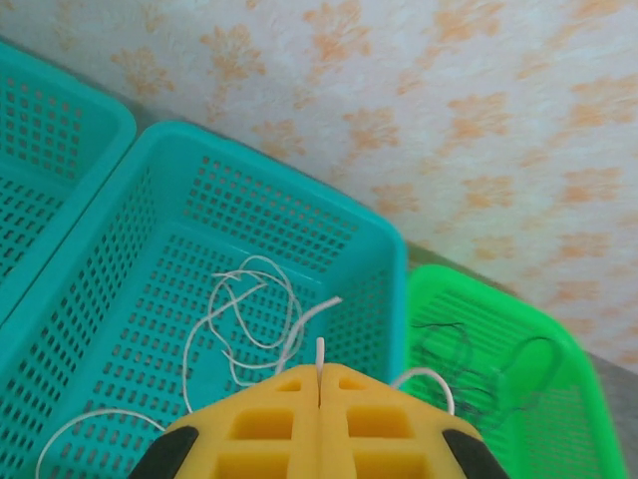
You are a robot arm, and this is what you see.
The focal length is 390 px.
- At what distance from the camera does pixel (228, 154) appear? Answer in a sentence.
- The scene depth at pixel (228, 154) is 357 millimetres.
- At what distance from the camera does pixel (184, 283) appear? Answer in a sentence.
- The scene depth at pixel (184, 283) is 378 millimetres.
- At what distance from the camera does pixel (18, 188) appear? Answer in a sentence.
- The scene depth at pixel (18, 188) is 357 millimetres.
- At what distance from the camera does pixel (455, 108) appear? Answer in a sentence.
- The scene depth at pixel (455, 108) is 343 millimetres.
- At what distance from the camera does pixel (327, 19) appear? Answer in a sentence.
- The scene depth at pixel (327, 19) is 304 millimetres.
